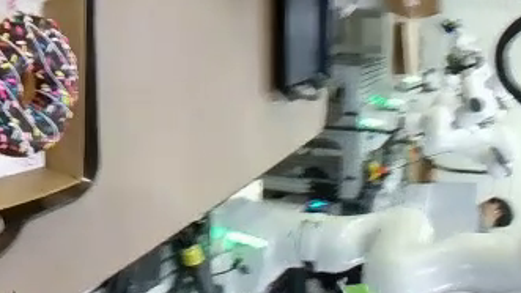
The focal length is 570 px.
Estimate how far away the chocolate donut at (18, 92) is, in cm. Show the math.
Physical size ≈ 9.2 cm
Edge pixels: (6, 155), (30, 14)
Size in the image = sqrt((30 - 6)^2 + (155 - 14)^2) = 143 px
Distance = focal length * physical size / size in the image = 570 * 9.2 / 143 = 36.7 cm
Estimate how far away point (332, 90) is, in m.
2.553
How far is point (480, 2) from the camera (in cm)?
388.8
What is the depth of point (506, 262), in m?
0.793
